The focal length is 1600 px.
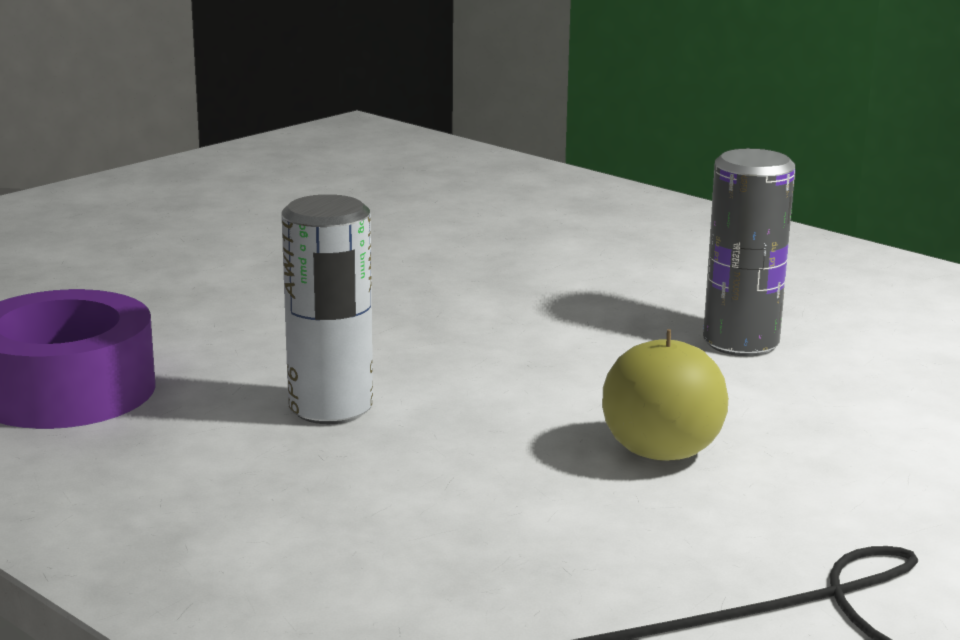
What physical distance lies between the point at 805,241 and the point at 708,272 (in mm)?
259

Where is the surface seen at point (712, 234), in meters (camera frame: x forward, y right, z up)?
(1.082, 0.157, 0.058)

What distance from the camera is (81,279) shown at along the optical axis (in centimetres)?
122.1

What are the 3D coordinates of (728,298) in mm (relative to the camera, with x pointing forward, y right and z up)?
(1081, 168, 14)

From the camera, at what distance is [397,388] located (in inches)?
40.91

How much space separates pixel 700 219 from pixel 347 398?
1.635 ft

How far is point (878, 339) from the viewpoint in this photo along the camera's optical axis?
3.699 ft

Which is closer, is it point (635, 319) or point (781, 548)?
point (781, 548)

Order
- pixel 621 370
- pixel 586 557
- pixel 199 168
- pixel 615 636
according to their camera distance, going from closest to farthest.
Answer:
pixel 615 636 → pixel 586 557 → pixel 621 370 → pixel 199 168

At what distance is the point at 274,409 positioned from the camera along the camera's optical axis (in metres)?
1.007

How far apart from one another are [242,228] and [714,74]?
1175 millimetres

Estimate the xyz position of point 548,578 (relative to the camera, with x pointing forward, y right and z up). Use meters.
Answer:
(0.820, 0.035, -0.132)

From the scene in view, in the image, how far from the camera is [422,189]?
1.449m

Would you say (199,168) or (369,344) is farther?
(199,168)

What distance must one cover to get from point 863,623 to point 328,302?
14.34 inches

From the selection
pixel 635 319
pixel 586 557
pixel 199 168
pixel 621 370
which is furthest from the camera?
pixel 199 168

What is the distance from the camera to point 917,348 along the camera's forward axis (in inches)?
43.81

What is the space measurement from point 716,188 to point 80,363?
16.80 inches

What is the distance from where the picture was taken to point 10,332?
1.030m

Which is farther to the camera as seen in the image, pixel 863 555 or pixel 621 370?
pixel 621 370

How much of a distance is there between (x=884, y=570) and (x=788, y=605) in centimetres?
6.8

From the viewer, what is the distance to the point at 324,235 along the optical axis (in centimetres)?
93.8

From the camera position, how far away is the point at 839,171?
2.244 meters
